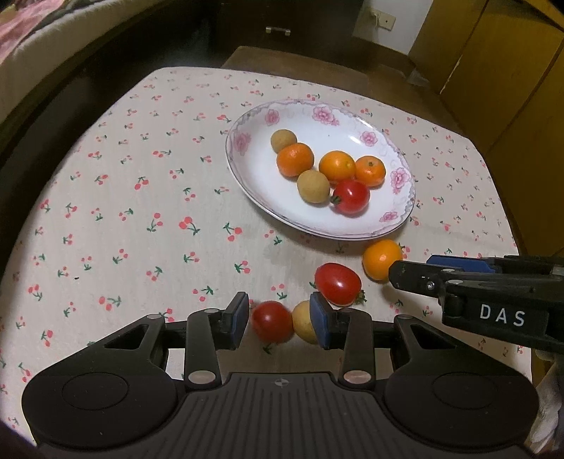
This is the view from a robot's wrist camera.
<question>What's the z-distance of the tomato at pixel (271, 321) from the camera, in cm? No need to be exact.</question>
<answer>I'd say 16 centimeters.</answer>
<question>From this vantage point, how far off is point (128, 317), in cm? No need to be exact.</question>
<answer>16 centimeters, roughly.</answer>
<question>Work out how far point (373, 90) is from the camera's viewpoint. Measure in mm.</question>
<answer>Approximately 963 millimeters.</answer>
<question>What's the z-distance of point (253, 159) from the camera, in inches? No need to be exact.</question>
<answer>I'd say 10 inches.</answer>
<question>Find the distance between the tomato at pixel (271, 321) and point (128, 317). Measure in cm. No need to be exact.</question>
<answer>Best guess: 11 centimeters.</answer>
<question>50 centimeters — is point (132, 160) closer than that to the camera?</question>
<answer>yes</answer>
